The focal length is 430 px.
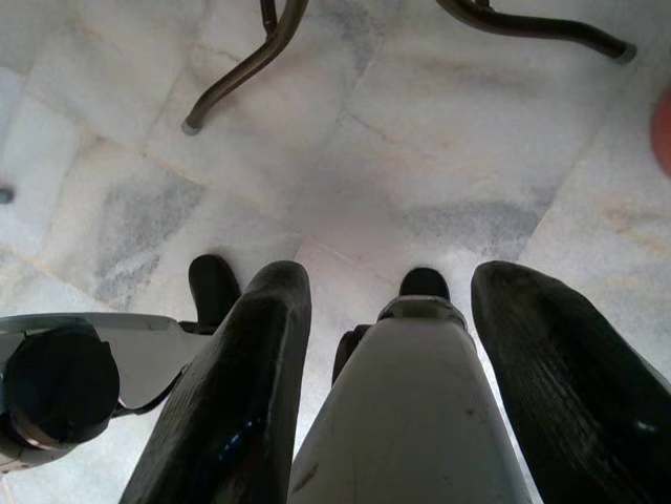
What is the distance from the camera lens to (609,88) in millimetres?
571

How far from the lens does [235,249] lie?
0.664m

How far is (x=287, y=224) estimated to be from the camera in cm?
65.0

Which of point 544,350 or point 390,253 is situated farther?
point 390,253

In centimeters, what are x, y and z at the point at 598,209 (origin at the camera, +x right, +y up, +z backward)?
(35.6, 5.4, -56.8)

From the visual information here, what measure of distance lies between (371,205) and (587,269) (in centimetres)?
30.6

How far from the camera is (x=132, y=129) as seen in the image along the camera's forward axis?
27.98 inches

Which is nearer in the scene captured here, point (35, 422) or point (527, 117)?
point (35, 422)

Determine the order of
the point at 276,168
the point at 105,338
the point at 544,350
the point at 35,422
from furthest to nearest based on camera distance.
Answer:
the point at 276,168 > the point at 105,338 > the point at 35,422 > the point at 544,350

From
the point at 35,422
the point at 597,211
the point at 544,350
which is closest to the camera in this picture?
the point at 544,350

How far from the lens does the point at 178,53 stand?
0.699 m

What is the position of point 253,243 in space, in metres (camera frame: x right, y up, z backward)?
(-0.126, 0.010, -0.659)

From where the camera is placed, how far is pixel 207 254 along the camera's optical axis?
0.667 meters

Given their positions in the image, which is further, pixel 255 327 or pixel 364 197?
pixel 364 197

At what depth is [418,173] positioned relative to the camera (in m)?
0.615

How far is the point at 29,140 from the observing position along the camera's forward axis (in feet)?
2.473

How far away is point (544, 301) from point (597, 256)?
23.05 inches

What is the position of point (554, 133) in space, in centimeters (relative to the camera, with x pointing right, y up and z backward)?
(30.4, 16.0, -58.3)

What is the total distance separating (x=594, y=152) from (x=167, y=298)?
66.8cm

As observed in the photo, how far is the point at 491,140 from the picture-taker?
59.8 cm

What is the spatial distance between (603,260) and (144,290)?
68.5 cm

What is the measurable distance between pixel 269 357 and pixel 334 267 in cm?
56.9

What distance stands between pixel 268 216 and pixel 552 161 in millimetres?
415
